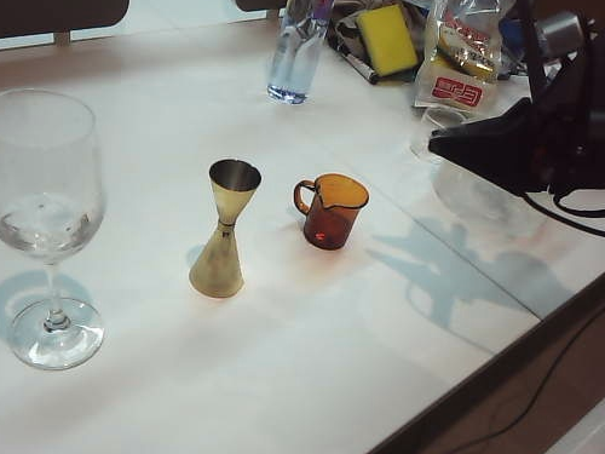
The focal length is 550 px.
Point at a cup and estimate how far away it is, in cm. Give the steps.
Location: (340, 195)
Edges: (307, 237), (342, 174)
Size in pixels = sqrt((342 - 307)^2 + (237 - 174)^2) = 72 px
Actual size ≈ 7.7 cm
Depth = focal length * actual size / size in pixels = 550 * 7.7 / 72 = 58.8 cm
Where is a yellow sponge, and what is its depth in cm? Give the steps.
Location: (384, 26)
Edges: (366, 47), (408, 32)
Size in pixels = sqrt((408 - 366)^2 + (47 - 32)^2) = 45 px
Actual size ≈ 7.4 cm
Depth = focal length * actual size / size in pixels = 550 * 7.4 / 45 = 90.4 cm
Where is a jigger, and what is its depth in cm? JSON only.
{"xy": [217, 276], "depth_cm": 51.0}
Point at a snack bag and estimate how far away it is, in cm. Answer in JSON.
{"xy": [461, 67], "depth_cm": 83.6}
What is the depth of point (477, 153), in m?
0.453
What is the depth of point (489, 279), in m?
0.616
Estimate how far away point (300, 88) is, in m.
0.797
